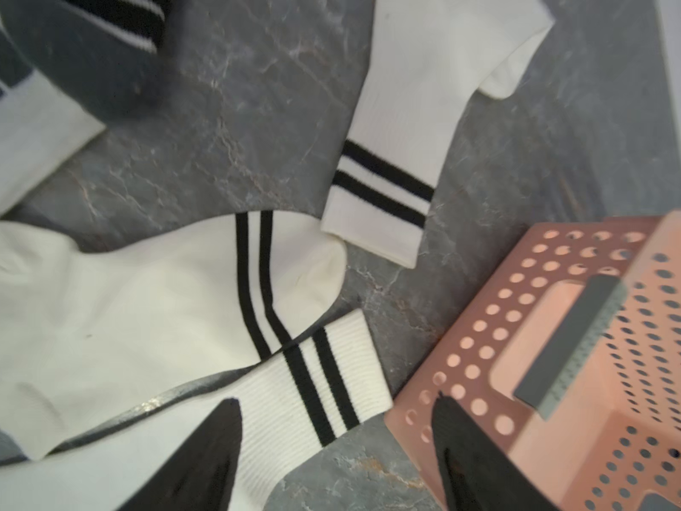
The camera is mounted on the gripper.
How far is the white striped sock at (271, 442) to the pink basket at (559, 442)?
approximately 31.0 centimeters
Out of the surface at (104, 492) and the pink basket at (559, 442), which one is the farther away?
the pink basket at (559, 442)
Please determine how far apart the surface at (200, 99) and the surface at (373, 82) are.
approximately 9.8 centimeters
